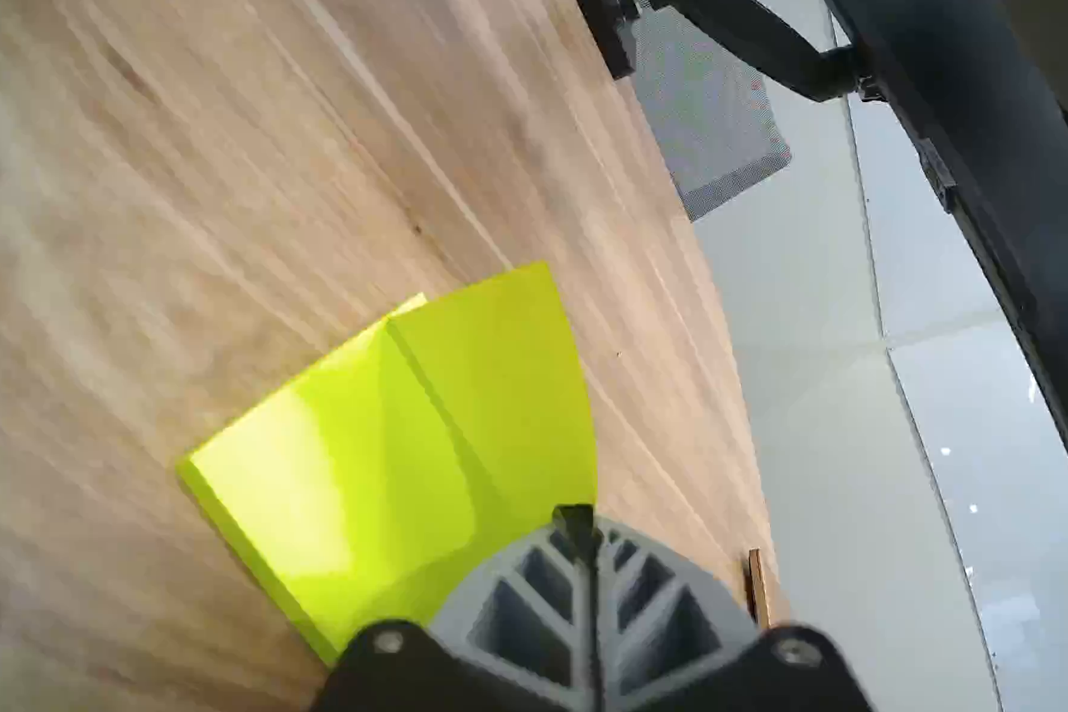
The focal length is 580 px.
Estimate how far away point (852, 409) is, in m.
2.757
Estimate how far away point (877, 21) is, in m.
0.421
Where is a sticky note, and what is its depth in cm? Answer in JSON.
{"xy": [497, 383], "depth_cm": 13.0}
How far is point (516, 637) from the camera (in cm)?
9.0
